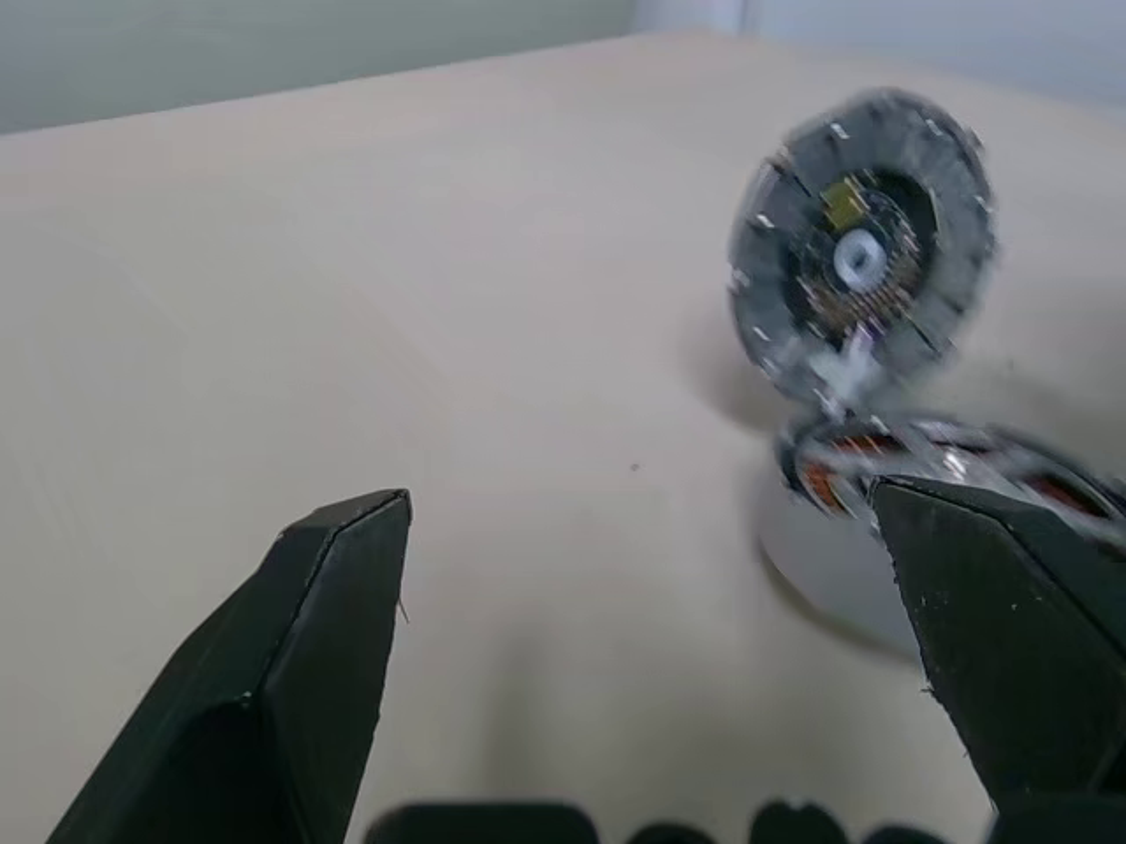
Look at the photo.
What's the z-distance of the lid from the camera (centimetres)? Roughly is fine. 20 cm
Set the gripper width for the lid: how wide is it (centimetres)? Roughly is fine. 7 cm
